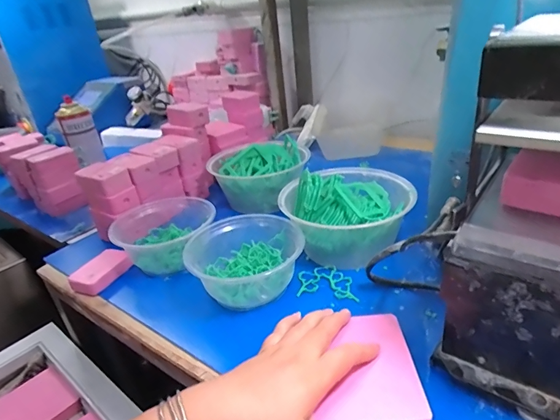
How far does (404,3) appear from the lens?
0.756 metres

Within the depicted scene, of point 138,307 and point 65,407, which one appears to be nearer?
point 138,307

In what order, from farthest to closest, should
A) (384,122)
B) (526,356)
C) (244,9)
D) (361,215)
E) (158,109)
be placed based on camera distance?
(158,109) > (244,9) > (384,122) > (361,215) > (526,356)

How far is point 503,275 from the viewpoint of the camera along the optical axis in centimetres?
27.1

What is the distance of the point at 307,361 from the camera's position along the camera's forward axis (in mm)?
305

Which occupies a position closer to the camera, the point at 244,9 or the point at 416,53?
the point at 416,53

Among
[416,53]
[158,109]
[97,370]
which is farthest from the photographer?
[158,109]

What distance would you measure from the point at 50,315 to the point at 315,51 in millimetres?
804

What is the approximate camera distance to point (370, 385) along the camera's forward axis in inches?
12.14

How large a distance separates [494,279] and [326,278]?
0.213 metres

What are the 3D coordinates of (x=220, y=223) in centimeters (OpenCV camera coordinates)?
(-7.6, 1.7, 50.3)

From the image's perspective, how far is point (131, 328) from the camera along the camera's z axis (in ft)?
1.433

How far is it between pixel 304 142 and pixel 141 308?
1.623 ft

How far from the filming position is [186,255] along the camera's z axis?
442mm

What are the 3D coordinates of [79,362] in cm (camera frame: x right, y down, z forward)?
(-32.2, 24.5, 63.0)

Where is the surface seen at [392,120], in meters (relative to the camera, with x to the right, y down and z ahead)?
(0.251, -0.201, 0.879)

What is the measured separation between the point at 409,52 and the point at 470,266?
2.123 ft

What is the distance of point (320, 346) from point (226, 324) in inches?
5.89

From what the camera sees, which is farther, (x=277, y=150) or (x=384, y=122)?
(x=384, y=122)

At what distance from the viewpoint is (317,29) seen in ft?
2.931

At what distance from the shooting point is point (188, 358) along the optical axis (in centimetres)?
38.3

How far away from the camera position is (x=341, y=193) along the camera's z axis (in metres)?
0.465

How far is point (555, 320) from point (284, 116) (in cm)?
82.5
